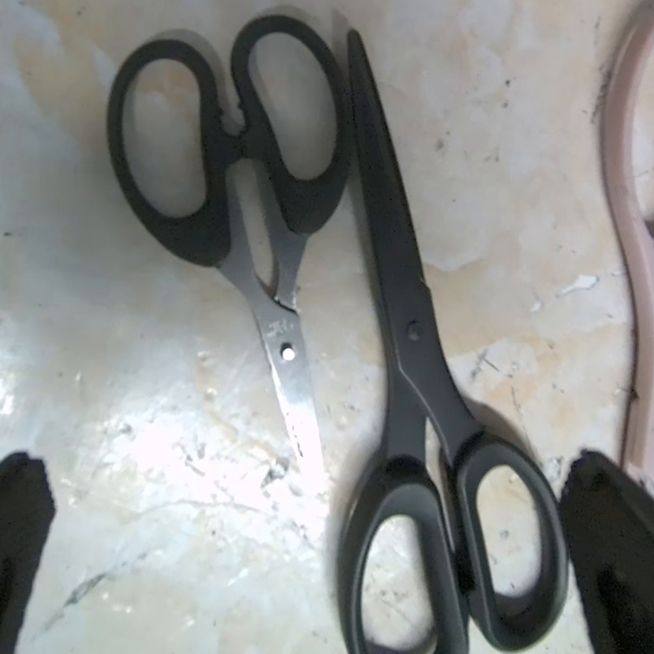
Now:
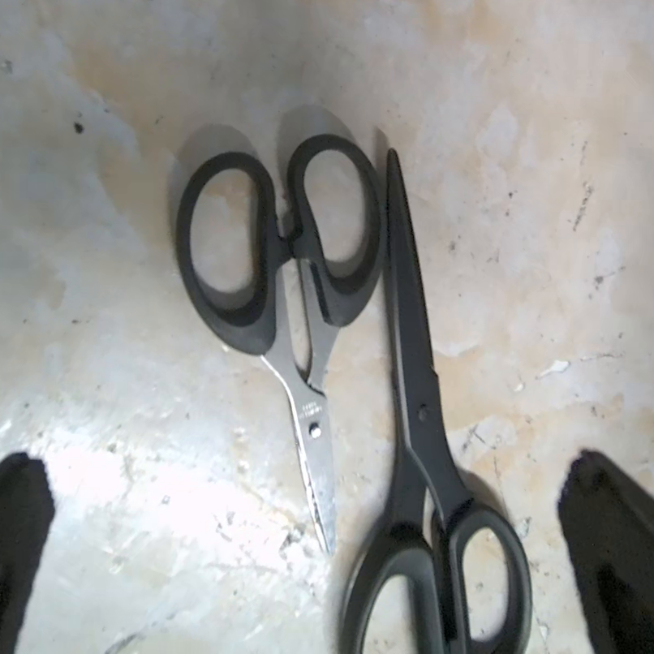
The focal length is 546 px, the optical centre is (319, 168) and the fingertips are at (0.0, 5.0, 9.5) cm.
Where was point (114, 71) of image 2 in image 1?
out of view
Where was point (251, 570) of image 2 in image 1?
[229, 507]
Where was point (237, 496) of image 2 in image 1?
[206, 427]
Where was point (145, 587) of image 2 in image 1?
[110, 524]
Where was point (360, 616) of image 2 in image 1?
[356, 560]
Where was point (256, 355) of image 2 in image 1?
[212, 270]
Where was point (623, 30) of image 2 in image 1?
out of view
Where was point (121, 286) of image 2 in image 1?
[54, 195]
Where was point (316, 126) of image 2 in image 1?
[261, 11]
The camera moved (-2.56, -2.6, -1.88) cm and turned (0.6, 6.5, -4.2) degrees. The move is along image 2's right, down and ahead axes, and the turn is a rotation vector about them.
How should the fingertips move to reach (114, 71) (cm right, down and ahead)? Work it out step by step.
In image 1: out of view, so can't triangulate
Depth by eye ~ 13.4 cm
Right of the camera ~ -5.0 cm
Down from the camera ~ -2.2 cm
From the fingertips = (right, down, depth) - fingertips = (-5.0, -2.2, 13.4) - (0.0, 5.0, 9.5) = (-5.0, -7.2, 3.9) cm
Would the fingertips close on that exact spot? no
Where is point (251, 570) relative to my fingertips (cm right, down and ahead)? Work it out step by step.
In image 1: (229, 507)
Lens distortion: small
Corrected for the turn = (229, 507) rotated by (-0.6, -6.5, 4.2) degrees = (137, 515)
Shift in x = 137 - 251 = -114 px
Pixels from centre = 137 - 319 = -182 px
Depth = (focal length * move right - pixels from centre * move ahead) / shift = (546 * (-2.56) - (-182) * (-1.88)) / (-114) = (-1397.76 - 342.16) / (-114) = -1739.92 / (-114) = 15.3 cm
Right of the camera ~ -1.9 cm
Down from the camera ~ 10.6 cm
From the fingertips = (right, down, depth) - fingertips = (-1.9, 10.6, 15.3) - (0.0, 5.0, 9.5) = (-1.9, 5.6, 5.8) cm
Would the fingertips close on that exact spot? no
